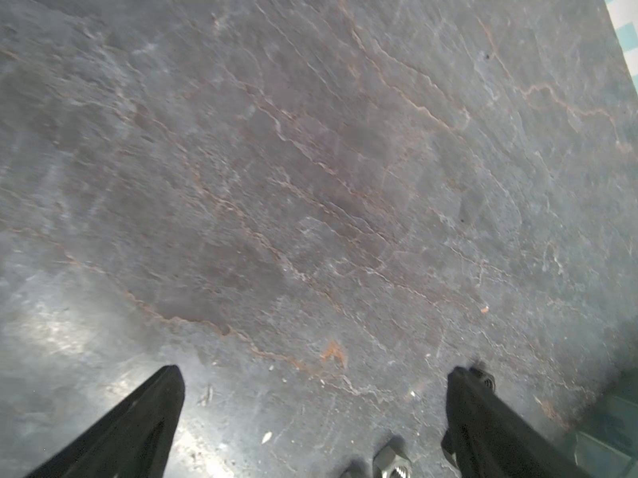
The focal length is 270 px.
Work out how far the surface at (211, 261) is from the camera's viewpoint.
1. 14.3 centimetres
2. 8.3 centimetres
1. 14.3 centimetres
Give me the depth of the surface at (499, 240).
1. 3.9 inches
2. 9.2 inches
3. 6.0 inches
2. 9.2 inches
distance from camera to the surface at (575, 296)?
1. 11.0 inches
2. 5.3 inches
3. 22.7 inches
1. 11.0 inches
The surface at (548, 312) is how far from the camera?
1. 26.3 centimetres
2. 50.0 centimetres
1. 26.3 centimetres
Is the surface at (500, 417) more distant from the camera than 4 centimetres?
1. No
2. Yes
2. Yes
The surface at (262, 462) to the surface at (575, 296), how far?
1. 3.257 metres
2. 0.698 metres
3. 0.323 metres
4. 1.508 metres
3. 0.323 metres
